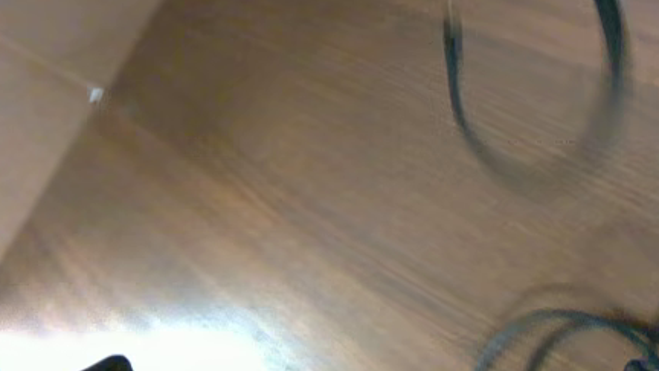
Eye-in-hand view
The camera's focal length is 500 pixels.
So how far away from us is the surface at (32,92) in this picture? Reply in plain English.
The surface at (32,92) appears at a camera distance of 718 millimetres.
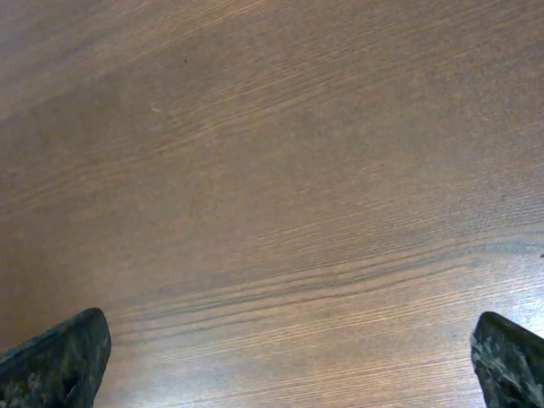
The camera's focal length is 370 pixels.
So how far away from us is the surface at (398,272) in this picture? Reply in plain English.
The surface at (398,272) appears at a camera distance of 311 millimetres.
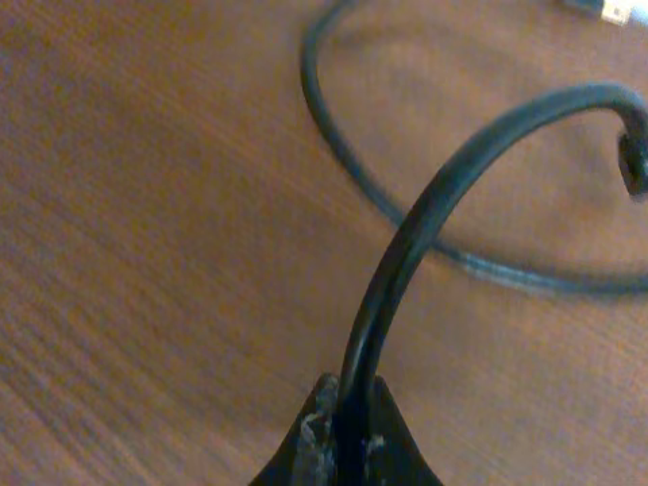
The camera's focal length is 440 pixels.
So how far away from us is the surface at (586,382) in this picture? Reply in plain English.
The surface at (586,382) appears at a camera distance of 129 millimetres.
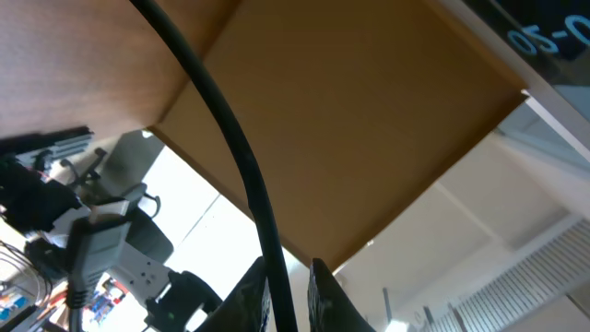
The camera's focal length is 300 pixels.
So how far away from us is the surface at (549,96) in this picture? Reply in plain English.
The surface at (549,96) appears at a camera distance of 819 millimetres.
